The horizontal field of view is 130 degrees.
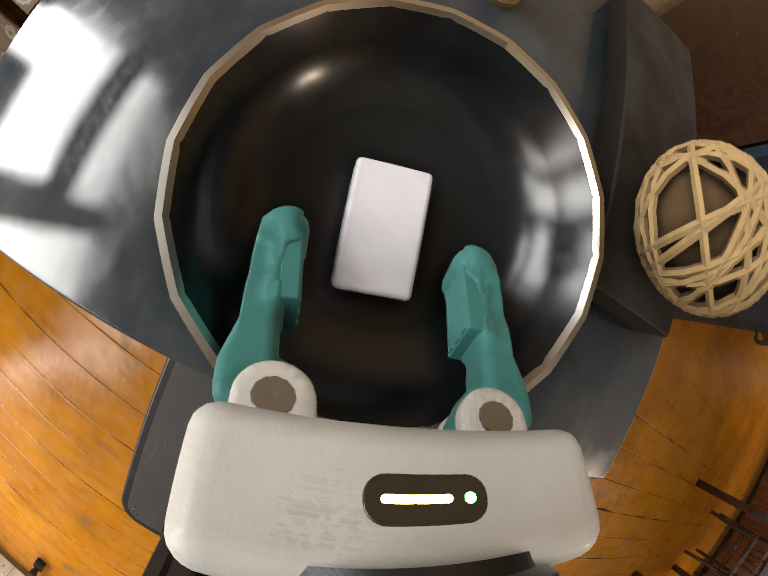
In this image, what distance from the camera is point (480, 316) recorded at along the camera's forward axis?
0.098m

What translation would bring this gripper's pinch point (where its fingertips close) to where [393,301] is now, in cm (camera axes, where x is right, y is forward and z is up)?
(0.5, 1.9, -1.9)

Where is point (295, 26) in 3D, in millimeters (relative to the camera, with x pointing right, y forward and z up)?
(-32, 93, 94)

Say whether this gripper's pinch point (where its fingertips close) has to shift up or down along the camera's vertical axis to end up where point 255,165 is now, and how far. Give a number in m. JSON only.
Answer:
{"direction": "up", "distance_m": 0.035}

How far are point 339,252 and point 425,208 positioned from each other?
0.119ft

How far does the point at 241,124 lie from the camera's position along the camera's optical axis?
4.34 inches

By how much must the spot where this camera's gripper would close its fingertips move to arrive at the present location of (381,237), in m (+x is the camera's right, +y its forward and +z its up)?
(0.001, -0.001, 0.005)

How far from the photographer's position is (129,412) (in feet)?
1.854

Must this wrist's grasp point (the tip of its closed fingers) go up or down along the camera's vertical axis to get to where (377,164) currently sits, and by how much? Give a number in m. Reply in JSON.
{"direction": "up", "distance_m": 0.033}

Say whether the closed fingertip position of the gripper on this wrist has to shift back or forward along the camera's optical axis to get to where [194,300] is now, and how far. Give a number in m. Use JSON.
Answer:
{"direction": "back", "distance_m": 0.029}

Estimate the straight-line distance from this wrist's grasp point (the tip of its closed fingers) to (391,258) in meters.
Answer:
0.005

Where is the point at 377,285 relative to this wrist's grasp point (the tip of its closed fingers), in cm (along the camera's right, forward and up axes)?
(-0.1, 0.0, -1.2)

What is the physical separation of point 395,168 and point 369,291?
4.7cm

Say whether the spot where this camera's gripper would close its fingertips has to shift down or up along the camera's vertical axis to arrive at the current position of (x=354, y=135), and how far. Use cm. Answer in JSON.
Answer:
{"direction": "up", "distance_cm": 5.2}

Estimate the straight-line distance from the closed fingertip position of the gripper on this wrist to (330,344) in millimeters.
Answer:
41

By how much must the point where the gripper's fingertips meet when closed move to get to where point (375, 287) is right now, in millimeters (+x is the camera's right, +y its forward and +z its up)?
(-2, 0, -13)

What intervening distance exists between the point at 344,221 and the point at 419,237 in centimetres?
2.8

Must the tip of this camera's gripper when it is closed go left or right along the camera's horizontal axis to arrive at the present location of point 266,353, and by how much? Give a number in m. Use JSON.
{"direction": "left", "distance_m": 0.025}

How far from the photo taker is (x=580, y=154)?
0.115 meters

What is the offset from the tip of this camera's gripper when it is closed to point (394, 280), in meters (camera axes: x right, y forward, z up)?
(0.005, 0.001, -0.010)
